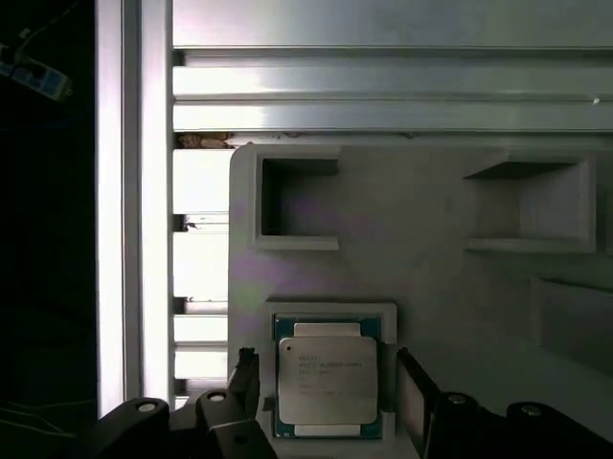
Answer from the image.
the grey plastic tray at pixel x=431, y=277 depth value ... 6.9 inches
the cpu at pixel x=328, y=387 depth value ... 6.3 inches
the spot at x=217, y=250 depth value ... 7.2 inches
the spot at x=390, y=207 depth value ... 6.9 inches
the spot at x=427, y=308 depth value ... 6.9 inches
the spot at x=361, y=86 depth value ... 7.2 inches
